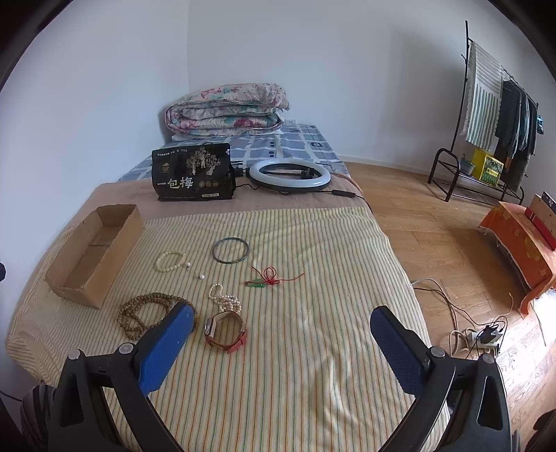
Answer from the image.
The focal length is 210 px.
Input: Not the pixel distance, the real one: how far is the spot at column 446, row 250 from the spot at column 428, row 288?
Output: Approximately 363 millimeters.
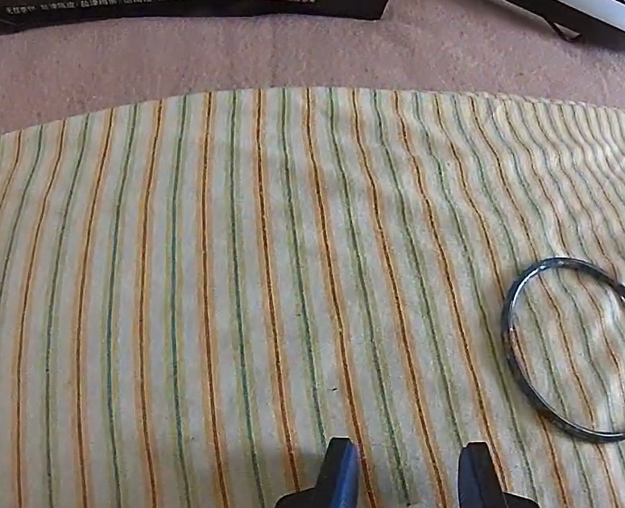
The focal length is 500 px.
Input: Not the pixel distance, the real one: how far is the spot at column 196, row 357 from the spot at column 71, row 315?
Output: Approximately 41 millimeters.
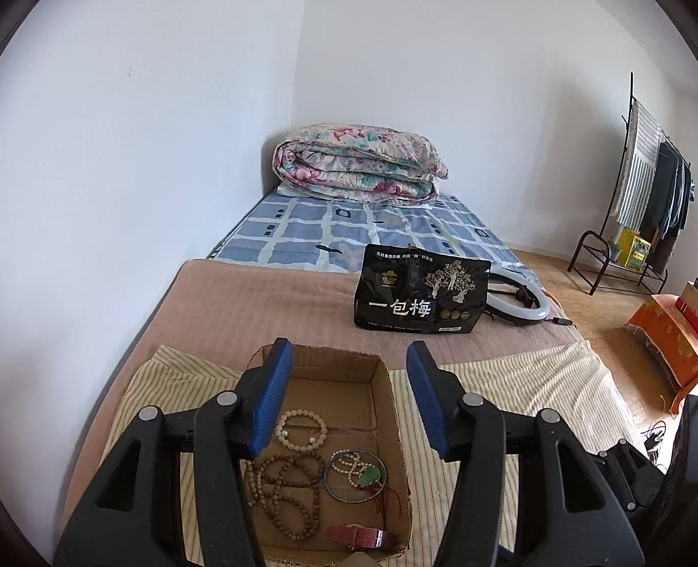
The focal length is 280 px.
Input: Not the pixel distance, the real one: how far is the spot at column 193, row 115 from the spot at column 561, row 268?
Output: Approximately 2309 millimeters.
